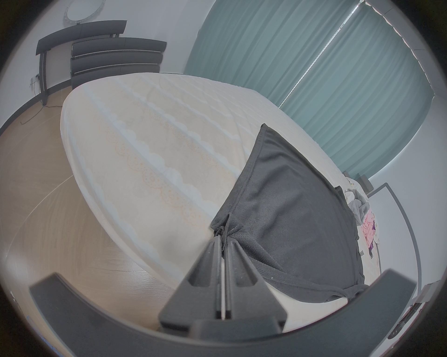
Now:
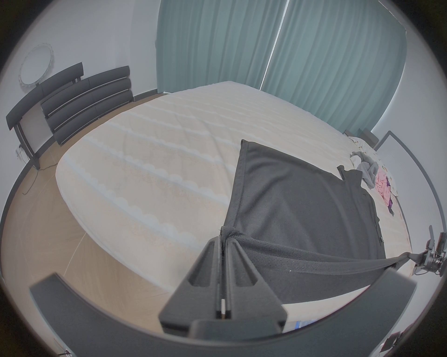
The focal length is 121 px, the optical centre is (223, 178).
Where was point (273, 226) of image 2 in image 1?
[278, 212]
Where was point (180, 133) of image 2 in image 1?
[205, 106]
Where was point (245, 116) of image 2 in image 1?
[264, 120]
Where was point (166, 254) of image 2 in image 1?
[160, 200]
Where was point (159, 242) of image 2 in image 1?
[157, 184]
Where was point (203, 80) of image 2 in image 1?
[229, 82]
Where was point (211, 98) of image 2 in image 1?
[236, 95]
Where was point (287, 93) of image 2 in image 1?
[303, 119]
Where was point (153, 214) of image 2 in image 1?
[160, 155]
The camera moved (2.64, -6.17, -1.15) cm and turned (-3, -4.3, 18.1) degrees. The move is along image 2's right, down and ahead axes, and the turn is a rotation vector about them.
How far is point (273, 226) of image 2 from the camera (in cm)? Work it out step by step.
Same point in image 1: (278, 212)
Lens distortion: too large to triangulate
Estimated depth ≈ 17.1 cm
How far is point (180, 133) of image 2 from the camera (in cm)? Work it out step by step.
Same point in image 1: (205, 106)
Lens distortion: too large to triangulate
Estimated depth ≈ 27.9 cm
